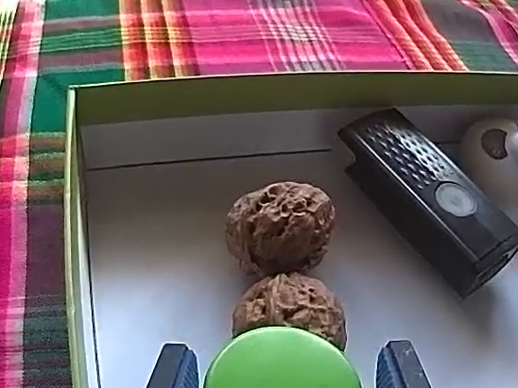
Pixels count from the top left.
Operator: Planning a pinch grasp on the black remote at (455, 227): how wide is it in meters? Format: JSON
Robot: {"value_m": 0.028}
